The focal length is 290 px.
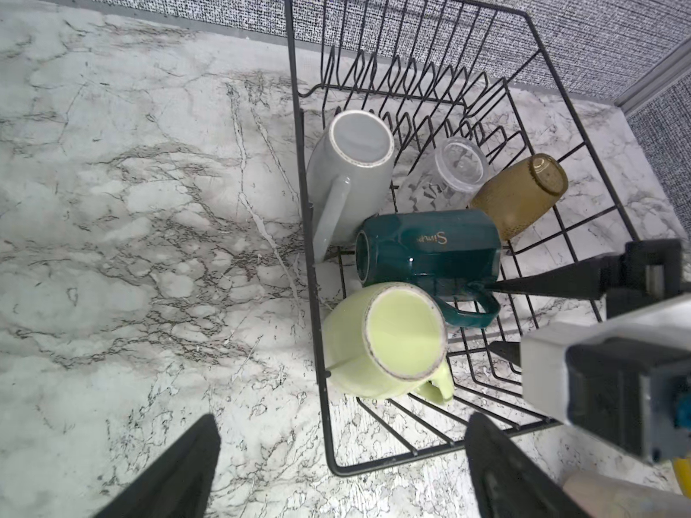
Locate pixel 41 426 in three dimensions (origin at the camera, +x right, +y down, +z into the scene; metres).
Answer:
(-0.228, 0.117, 0.207)

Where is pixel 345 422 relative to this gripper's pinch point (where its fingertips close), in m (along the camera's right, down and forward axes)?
(0.002, 0.091, 0.173)

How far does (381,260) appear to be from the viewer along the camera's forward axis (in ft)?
0.70

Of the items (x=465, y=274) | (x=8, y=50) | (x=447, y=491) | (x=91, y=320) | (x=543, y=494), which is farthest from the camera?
(x=8, y=50)

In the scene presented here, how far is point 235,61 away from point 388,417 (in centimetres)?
44.2

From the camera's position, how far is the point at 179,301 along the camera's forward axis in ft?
0.86

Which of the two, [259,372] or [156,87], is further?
[156,87]

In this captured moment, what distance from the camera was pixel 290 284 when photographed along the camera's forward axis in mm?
299

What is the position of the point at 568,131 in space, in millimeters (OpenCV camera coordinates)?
(397, -213, 534)

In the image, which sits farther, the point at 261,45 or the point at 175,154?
the point at 261,45

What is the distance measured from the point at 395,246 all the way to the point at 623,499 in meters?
0.30

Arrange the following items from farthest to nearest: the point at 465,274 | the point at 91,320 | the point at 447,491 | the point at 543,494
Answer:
the point at 447,491
the point at 91,320
the point at 465,274
the point at 543,494

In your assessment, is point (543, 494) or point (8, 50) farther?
point (8, 50)

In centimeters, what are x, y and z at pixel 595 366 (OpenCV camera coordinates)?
(8.4, 3.4, 10.0)

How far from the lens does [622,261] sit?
6.56 inches

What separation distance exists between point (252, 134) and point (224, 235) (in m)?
0.13

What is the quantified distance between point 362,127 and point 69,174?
288 mm

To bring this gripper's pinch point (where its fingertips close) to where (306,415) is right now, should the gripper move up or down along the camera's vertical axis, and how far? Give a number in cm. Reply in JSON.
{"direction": "down", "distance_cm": 8.2}

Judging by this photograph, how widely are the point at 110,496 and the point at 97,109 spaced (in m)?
0.34

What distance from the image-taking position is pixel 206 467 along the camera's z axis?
8.4 centimetres

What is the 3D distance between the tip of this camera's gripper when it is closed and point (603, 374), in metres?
0.09

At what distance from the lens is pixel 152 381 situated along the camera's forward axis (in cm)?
23.6

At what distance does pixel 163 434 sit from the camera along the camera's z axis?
0.23m

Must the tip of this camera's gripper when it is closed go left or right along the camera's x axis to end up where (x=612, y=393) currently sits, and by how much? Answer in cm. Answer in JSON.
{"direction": "right", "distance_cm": 9.2}

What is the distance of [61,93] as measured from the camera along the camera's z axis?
30.0 cm

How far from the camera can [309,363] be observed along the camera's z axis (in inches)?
10.91

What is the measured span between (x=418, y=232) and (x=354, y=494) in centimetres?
21.9
